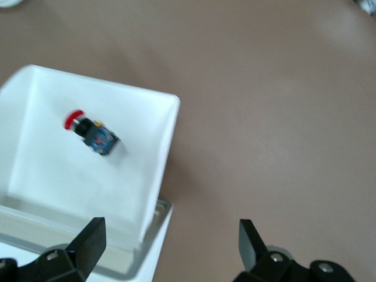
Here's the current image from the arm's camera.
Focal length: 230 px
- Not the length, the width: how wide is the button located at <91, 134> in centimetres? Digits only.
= 3.8
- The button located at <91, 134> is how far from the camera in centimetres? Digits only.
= 34.3
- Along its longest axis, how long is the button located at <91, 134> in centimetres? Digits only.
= 8.2
